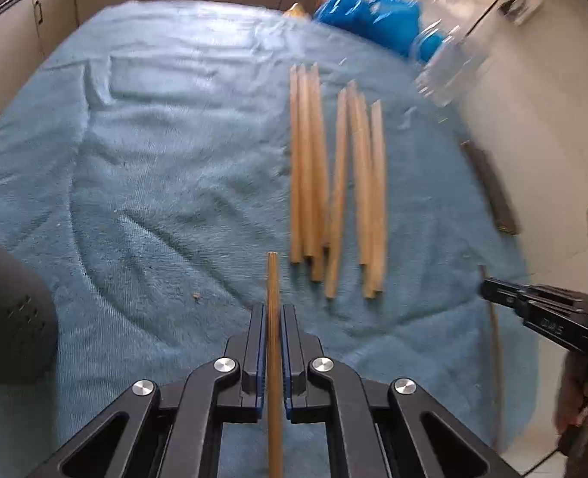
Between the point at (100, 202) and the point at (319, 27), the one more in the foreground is the point at (100, 202).
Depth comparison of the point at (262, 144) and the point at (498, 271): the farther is the point at (498, 271).
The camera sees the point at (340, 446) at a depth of two inches.
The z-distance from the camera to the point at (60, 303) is four inches.
